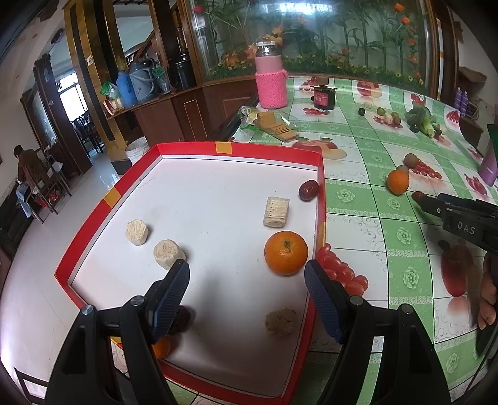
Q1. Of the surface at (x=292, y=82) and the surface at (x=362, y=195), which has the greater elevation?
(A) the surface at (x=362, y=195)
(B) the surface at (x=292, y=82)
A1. (B) the surface at (x=292, y=82)

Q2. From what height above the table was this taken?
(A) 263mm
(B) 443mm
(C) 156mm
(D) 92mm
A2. (C) 156mm

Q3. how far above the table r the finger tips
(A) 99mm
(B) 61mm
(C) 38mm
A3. (C) 38mm

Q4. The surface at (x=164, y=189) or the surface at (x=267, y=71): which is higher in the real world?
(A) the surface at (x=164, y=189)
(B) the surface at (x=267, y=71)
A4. (B) the surface at (x=267, y=71)

